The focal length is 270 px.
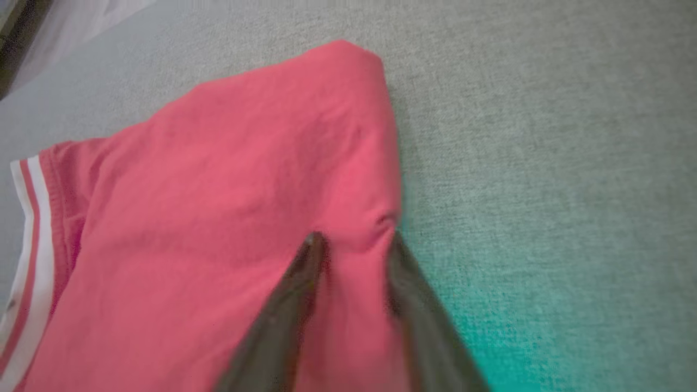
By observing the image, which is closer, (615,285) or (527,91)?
(615,285)

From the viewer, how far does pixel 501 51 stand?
0.11 metres

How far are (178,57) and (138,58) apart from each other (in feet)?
0.20

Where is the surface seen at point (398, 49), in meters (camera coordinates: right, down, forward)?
(0.024, -0.083, 0.131)

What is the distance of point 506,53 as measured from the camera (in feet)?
0.37

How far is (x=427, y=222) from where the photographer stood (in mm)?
106

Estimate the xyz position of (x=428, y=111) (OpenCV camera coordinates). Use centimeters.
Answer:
(3.5, -4.7, 11.7)

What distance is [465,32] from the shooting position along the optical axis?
0.12 meters

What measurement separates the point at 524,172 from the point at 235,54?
179 mm

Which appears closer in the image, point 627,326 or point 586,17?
point 627,326

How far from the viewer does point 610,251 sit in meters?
0.09

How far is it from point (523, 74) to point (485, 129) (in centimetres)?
2.9

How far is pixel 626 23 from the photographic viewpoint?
10.1 centimetres

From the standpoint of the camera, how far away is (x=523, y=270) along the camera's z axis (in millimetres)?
93

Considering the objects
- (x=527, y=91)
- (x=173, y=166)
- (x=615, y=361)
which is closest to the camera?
(x=615, y=361)

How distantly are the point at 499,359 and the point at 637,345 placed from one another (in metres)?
0.04

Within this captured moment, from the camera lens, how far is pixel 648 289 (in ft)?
0.27
